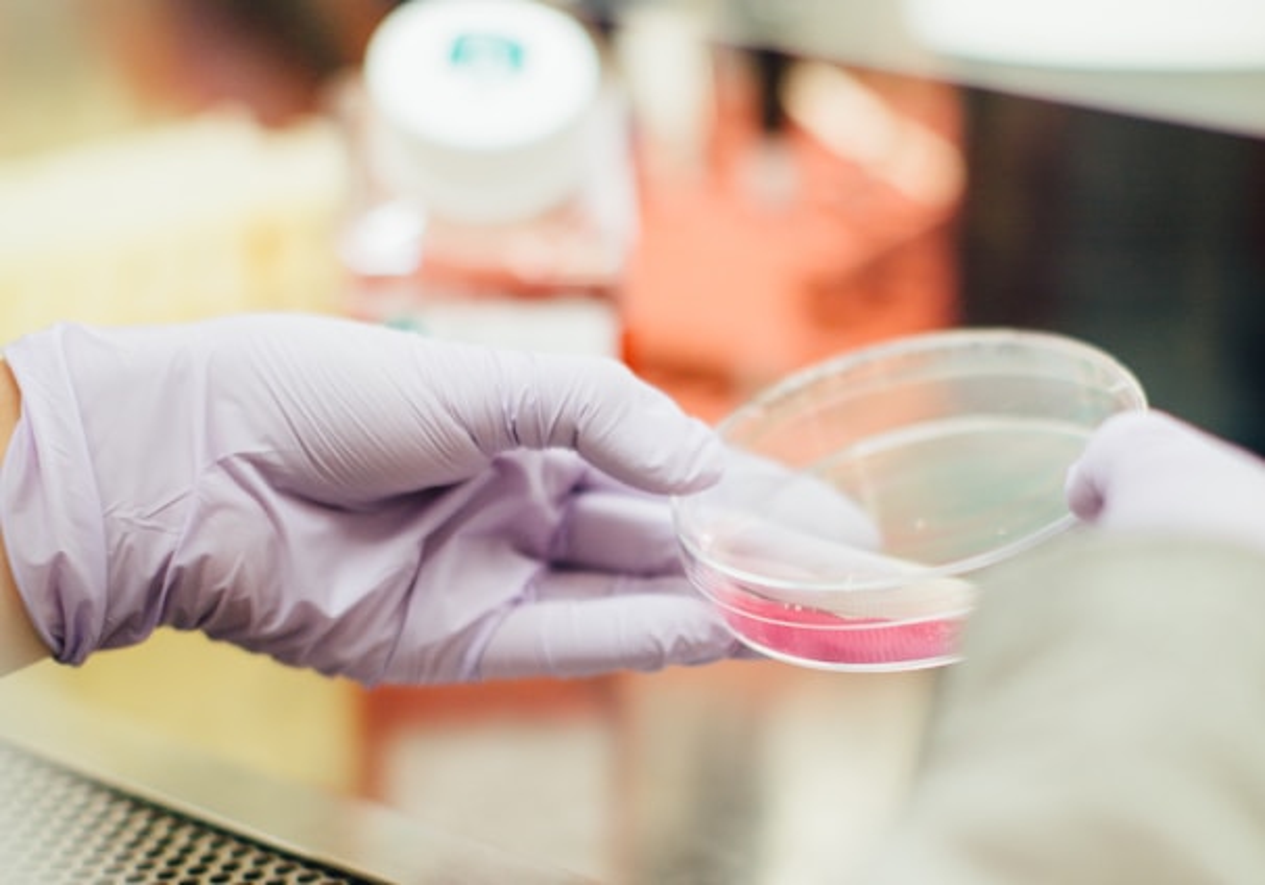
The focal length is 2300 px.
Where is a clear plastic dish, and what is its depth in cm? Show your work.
Position in the image: (892, 493)
Edges: (712, 602), (1109, 355)
Span in pixels = √((1109 − 712)² + (602 − 355)²) = 468 px
Actual span ≈ 9.4 cm
Depth = focal length × actual span ÷ span in pixels = 2300 × 9.4 ÷ 468 = 46.2 cm
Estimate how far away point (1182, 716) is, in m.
0.31
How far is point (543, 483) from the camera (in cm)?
45.5
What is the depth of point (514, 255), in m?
0.60
